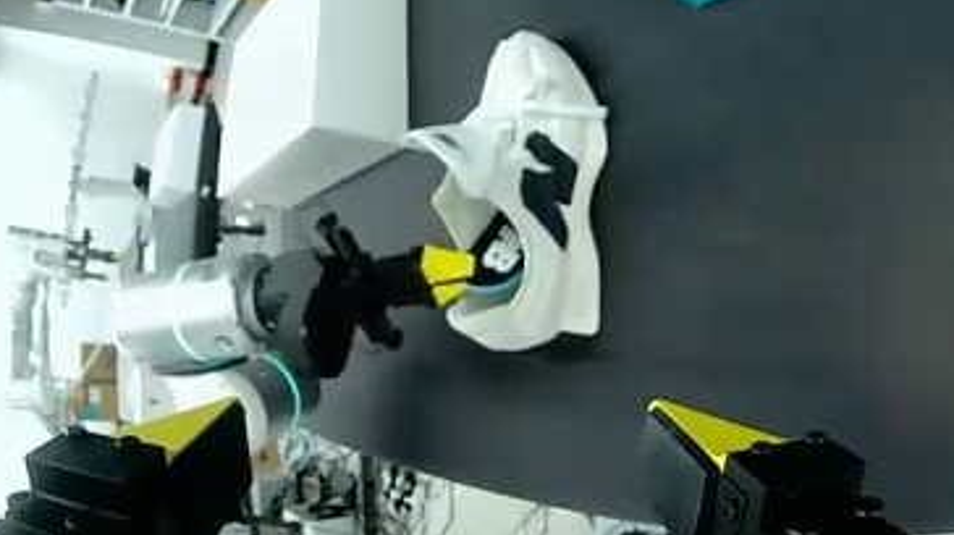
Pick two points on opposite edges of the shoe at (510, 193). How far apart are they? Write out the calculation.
Actual size ≈ 14.1 cm
Opposite edges: (438, 212), (598, 172)
Size in the image = sqrt((598 - 438)^2 + (212 - 172)^2) = 165 px
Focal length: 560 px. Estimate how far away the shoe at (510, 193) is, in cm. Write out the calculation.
Depth = focal length * actual size / size in the image = 560 * 14.1 / 165 = 47.9 cm
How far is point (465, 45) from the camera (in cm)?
64.4
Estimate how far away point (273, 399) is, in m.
0.476
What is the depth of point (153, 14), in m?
4.495
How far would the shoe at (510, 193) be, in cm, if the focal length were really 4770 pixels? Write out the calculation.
Depth = focal length * actual size / size in the image = 4770 * 14.1 / 165 = 407.6 cm
